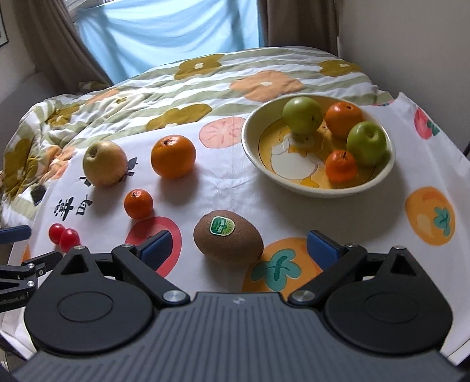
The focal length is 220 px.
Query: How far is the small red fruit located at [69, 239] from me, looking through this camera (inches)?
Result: 8.4 in.
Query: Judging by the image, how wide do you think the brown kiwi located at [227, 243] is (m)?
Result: Roughly 0.063 m.
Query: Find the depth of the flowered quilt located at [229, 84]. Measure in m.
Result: It's about 0.851 m away.
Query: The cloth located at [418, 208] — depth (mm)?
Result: It's about 194 mm away.
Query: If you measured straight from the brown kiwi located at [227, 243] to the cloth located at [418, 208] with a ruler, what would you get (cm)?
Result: Approximately 22.7 cm.
